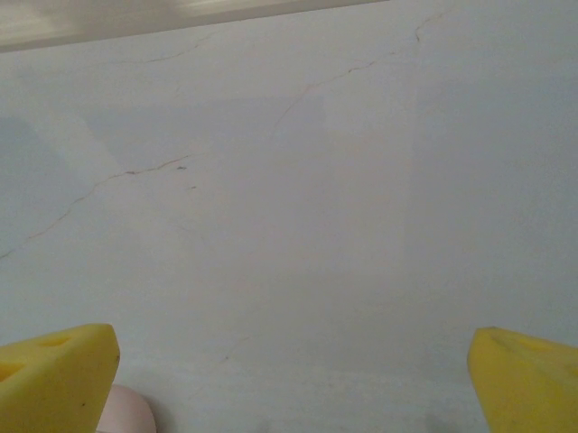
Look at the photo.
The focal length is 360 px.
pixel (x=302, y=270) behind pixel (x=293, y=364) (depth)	1.1 in.
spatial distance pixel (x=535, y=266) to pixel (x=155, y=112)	11.5 in.
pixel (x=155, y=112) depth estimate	12.0 in.
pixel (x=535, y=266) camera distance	6.3 in.
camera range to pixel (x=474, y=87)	9.5 in.
